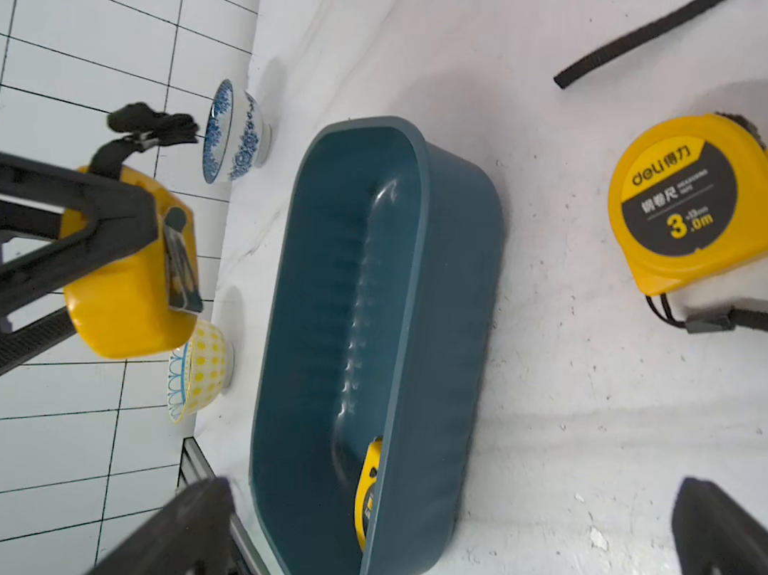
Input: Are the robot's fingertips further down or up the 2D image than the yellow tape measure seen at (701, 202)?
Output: down
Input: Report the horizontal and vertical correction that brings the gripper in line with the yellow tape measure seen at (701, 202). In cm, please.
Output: right: 8.3, up: 2.5
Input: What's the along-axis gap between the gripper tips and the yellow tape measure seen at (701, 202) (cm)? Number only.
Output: 8.7
